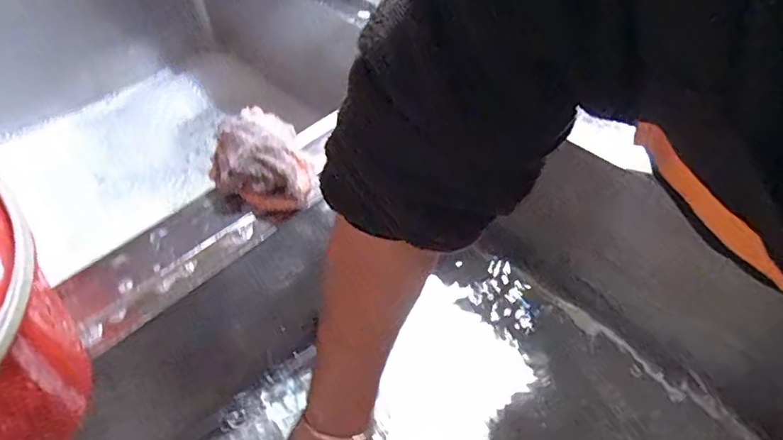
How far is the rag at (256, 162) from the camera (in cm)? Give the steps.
Edges: (257, 106), (258, 217)
Physical size ≈ 9.3 cm
Size in pixels = √((258 − 257)² + (217 − 106)²) = 111 px
Focal length ≈ 530 px
Distance from the camera = focal length × physical size / size in pixels = 530 × 9.3 / 111 = 44.4 cm
